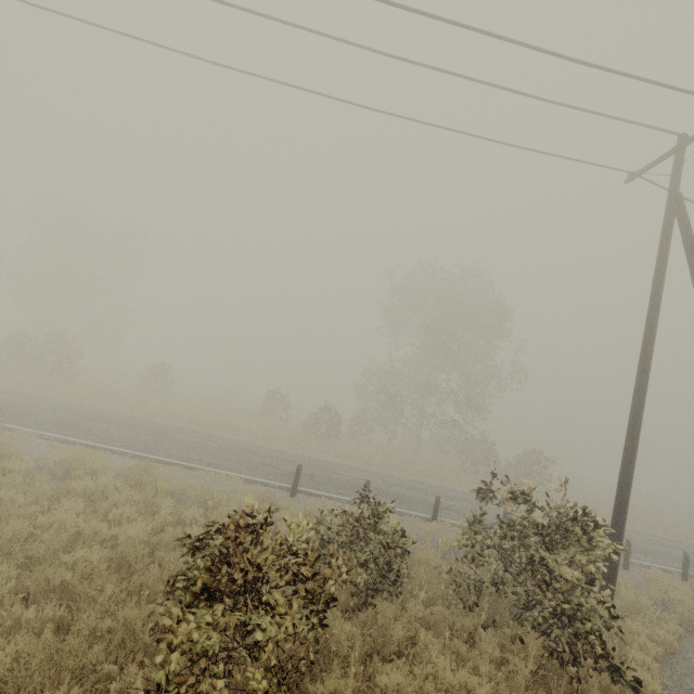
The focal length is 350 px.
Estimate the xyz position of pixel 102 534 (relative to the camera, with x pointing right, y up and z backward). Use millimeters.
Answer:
(-4413, -3375, -6262)

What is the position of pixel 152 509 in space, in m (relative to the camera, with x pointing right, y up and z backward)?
(-4.39, -3.65, -7.82)

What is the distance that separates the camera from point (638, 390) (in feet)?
27.6

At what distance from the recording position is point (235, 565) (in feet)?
12.3

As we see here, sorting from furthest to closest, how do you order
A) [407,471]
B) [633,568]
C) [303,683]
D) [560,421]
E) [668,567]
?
[560,421] > [407,471] > [668,567] > [633,568] > [303,683]

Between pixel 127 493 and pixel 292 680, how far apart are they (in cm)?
605

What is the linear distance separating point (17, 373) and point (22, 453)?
1576 centimetres

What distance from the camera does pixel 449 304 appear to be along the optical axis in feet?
92.0

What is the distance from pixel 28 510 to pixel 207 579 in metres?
5.27

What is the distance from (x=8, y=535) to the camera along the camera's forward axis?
16.7 feet

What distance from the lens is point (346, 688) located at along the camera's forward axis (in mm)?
4078

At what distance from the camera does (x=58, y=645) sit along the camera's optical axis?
13.4 feet

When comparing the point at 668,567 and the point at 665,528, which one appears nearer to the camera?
the point at 668,567

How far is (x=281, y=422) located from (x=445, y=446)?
14237mm

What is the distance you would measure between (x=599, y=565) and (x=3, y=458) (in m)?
13.3

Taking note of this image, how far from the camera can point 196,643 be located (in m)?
3.09

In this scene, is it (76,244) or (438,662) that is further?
(76,244)

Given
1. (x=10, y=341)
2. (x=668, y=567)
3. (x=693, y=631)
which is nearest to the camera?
(x=693, y=631)

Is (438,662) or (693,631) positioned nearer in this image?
(438,662)

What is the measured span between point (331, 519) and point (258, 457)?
9085mm
